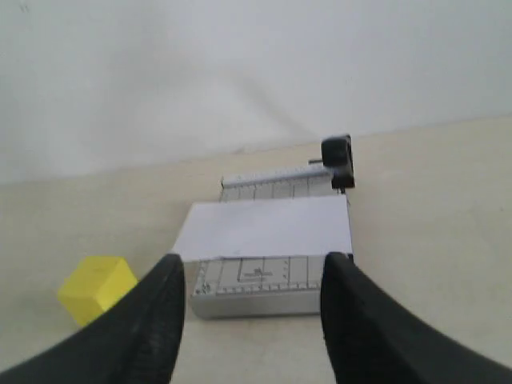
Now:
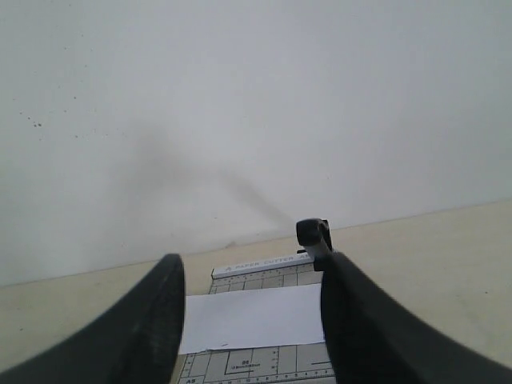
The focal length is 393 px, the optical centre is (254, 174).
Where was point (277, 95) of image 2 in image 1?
out of view
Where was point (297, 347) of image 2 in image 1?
[308, 258]
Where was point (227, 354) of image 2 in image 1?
[239, 261]
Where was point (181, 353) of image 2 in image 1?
[194, 259]
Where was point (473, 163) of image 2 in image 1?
[507, 70]
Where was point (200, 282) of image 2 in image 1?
[209, 190]
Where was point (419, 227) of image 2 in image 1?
[438, 138]
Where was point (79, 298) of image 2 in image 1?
[89, 200]
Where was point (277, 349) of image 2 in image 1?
[288, 259]
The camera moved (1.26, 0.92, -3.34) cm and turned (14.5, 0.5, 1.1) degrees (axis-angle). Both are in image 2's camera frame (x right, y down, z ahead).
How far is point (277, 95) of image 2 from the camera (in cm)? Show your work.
In image 1: out of view, so can't triangulate
Estimated depth ≈ 65.5 cm
